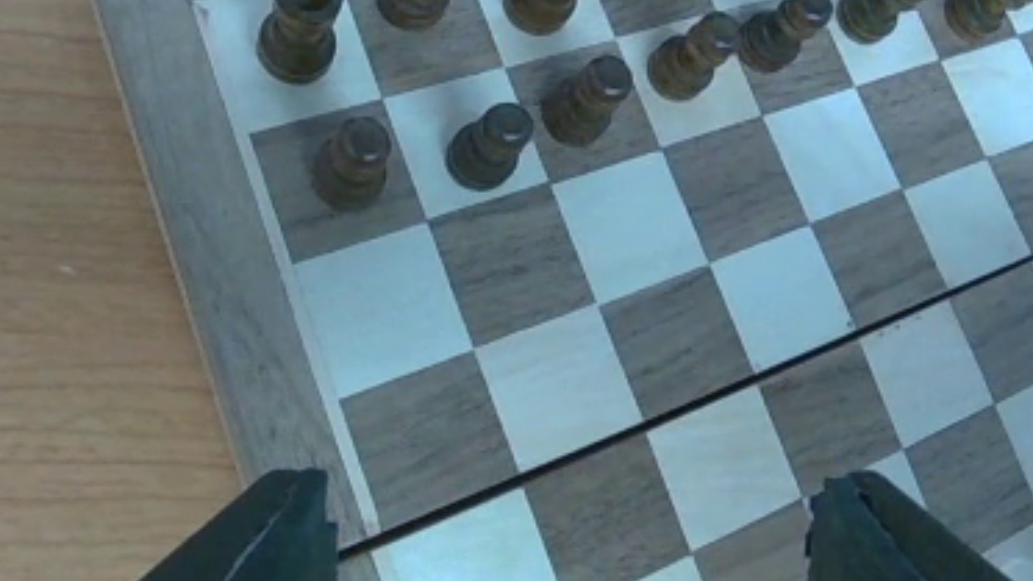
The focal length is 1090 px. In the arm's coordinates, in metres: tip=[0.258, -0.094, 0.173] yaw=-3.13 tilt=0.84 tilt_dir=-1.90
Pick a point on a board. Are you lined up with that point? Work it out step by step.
Board: pixel (448, 348)
Where the gripper would land if it went straight down: (346, 539)
Offset right in the image ≈ 0.019 m
Offset up in the image ≈ 0.039 m
Image right, in the arm's axes = (cos(yaw), sin(yaw)) = (cos(-3.13), sin(-3.13)) = (-1.000, -0.012)
Image up, in the arm's axes = (-sin(yaw), cos(yaw)) = (0.012, -1.000)
Move = offset right · image right + offset up · image up = 0.019 · (-1.000, -0.012) + 0.039 · (0.012, -1.000) = (-0.019, -0.039) m
New position = tip + move = (0.258, -0.094) + (-0.019, -0.039) = (0.239, -0.133) m
Distance to move = √((-0.019)² + (-0.039)²) = 0.043 m
Lined up (within 0.02 m)? 0.043 ≥ 0.02, so no
